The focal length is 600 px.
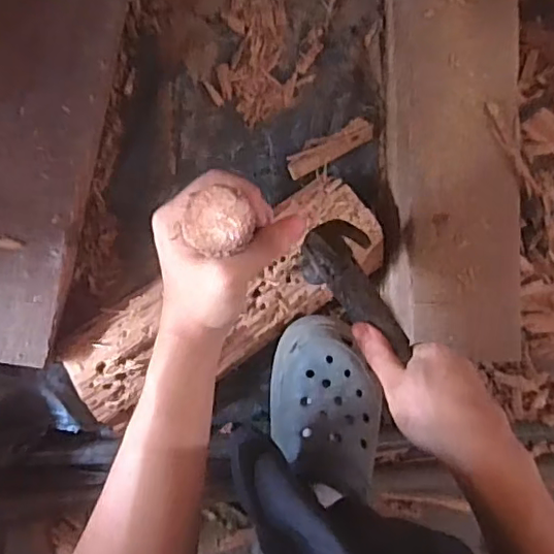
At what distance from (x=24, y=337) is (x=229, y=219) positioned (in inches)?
10.19

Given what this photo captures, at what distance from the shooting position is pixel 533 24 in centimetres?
67.9

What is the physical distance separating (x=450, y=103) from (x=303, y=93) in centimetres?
14.3

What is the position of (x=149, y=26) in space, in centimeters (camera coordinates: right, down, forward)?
(-12.4, -24.4, 57.6)

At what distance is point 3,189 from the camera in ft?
1.602

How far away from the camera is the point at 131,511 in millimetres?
328

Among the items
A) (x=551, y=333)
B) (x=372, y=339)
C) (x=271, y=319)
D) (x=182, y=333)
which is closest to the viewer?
(x=182, y=333)

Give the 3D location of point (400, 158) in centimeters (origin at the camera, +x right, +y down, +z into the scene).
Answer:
(12.2, -11.7, 59.1)

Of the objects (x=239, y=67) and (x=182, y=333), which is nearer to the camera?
(x=182, y=333)

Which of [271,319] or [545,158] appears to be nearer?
[271,319]

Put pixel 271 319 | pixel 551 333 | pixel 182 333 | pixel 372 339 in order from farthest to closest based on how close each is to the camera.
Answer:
pixel 551 333, pixel 271 319, pixel 372 339, pixel 182 333

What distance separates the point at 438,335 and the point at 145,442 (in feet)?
1.064

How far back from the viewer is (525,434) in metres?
0.641

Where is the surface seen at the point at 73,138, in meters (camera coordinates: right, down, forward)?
(-0.171, -0.117, 0.503)

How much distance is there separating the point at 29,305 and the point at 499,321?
1.403 feet

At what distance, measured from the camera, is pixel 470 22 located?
0.573 meters

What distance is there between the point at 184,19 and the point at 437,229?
0.320 m

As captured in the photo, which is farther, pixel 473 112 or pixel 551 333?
pixel 551 333

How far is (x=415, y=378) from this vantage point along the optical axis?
0.417 m

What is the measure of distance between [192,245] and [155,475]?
0.420 ft

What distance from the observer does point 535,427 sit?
64.2 cm

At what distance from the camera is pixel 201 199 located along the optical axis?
0.333 m

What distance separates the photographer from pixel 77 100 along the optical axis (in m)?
0.501
